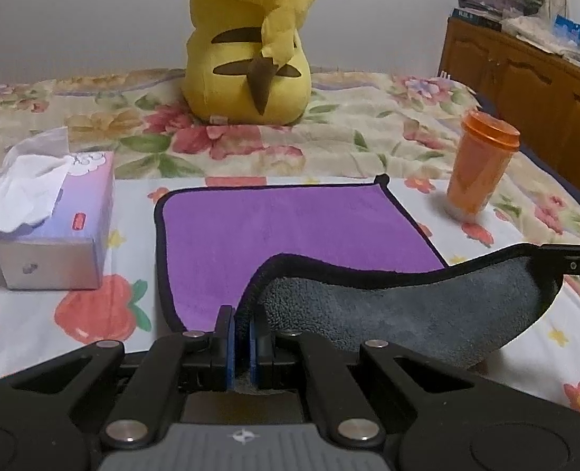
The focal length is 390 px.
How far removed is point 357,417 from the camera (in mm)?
65

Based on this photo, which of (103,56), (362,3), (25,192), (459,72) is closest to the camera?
(25,192)

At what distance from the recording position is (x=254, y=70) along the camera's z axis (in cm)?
56.5

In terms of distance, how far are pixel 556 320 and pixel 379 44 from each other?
1.628 meters

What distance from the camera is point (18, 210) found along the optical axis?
250 mm

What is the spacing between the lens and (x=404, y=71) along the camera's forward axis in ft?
5.790

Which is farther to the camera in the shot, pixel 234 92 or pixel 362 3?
pixel 362 3

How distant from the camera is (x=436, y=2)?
1.554 metres

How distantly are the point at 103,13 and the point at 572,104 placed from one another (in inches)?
70.19

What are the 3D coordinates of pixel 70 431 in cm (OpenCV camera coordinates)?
(-3.6, 3.4, 5.3)

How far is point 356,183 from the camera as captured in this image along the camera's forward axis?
1.611 ft

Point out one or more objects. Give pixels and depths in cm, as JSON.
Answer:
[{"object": "purple microfibre towel", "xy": [284, 223], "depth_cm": 40.1}]

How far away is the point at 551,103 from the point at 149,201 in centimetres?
146.7

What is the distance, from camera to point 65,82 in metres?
0.723

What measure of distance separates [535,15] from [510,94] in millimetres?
488

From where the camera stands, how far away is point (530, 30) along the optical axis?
1.219m

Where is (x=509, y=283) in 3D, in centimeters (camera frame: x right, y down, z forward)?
(15.2, 3.3, 23.9)
